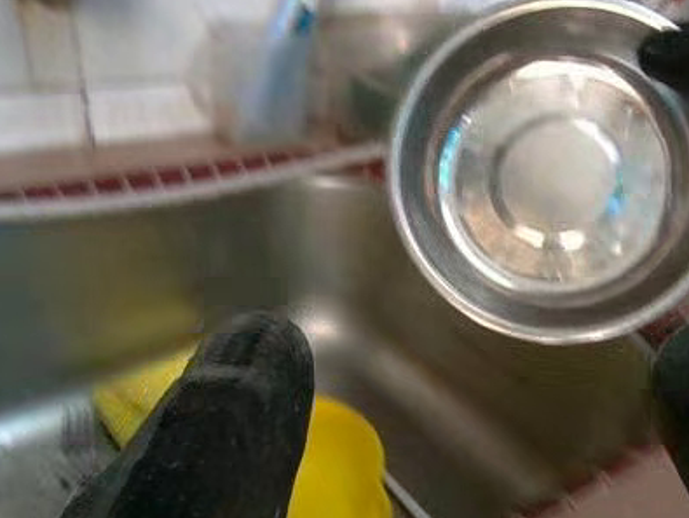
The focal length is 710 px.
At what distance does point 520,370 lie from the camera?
43.0cm

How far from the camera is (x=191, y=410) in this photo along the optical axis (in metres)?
0.074

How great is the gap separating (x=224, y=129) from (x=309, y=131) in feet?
0.208

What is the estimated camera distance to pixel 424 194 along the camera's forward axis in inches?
12.35

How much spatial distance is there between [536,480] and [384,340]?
16.2cm

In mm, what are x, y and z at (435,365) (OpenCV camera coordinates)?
(65, 76, 497)

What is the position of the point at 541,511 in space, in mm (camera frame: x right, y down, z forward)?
(65, 84, 224)

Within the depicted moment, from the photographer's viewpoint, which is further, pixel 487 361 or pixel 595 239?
pixel 487 361

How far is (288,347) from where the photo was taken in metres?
0.097

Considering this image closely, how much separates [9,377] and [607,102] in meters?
0.379

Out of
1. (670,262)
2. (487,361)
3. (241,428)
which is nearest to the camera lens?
(241,428)

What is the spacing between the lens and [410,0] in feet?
1.990

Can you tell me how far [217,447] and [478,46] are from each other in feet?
0.868

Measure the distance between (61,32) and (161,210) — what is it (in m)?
0.130

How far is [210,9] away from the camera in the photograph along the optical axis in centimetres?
52.3

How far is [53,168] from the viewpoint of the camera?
1.535ft

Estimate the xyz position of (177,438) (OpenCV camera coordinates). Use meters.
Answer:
(-0.016, 0.017, 0.069)

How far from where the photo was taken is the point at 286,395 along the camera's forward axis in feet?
0.295

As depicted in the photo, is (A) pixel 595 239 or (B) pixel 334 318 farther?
(B) pixel 334 318

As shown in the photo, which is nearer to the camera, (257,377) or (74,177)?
(257,377)

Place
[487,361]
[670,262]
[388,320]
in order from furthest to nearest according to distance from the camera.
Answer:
[388,320] → [487,361] → [670,262]

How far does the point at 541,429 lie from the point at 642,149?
20.0cm

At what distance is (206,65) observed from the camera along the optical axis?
0.511 m
